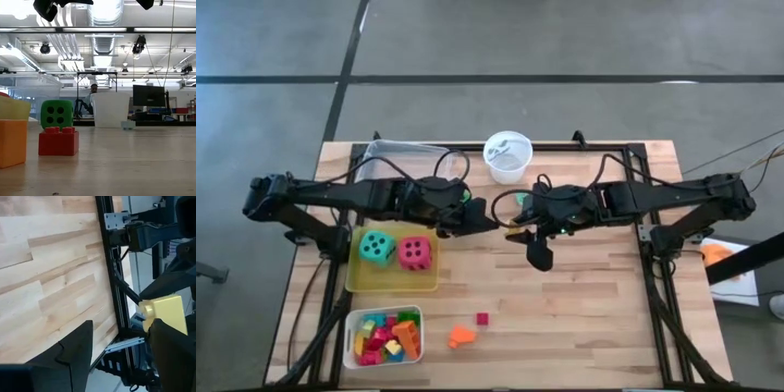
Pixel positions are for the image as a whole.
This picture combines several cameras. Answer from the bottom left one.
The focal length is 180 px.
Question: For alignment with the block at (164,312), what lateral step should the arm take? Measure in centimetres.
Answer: right: 3.0 centimetres

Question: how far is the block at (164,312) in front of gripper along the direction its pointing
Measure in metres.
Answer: 0.011 metres

